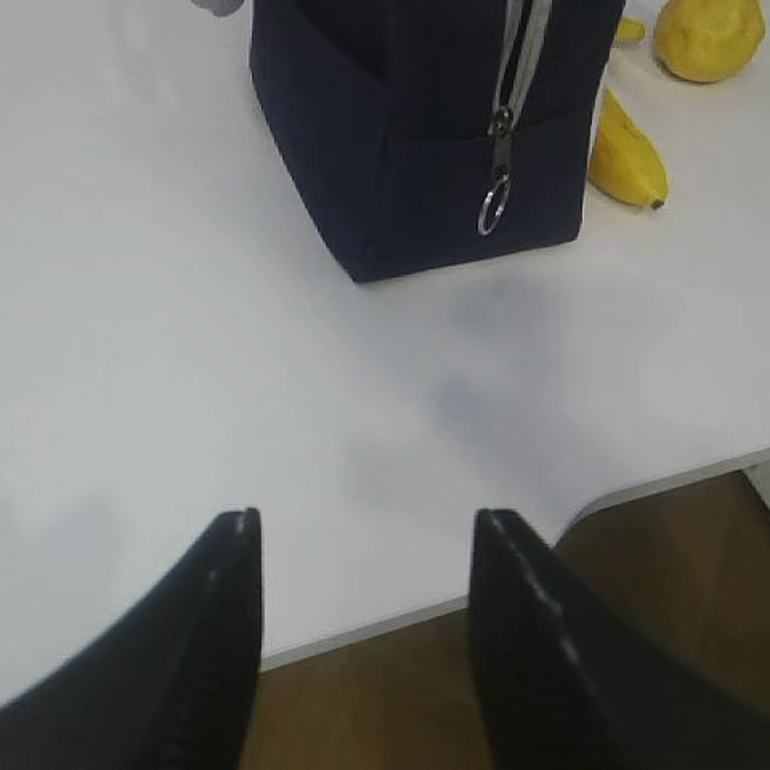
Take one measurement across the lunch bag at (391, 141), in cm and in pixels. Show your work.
Actual span ≈ 18.1 cm
Endpoints: (276, 141), (587, 141)
Span in pixels = 587 − 276 = 311 px
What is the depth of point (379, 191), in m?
0.387
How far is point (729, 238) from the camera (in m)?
0.475
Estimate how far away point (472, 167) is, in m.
0.388
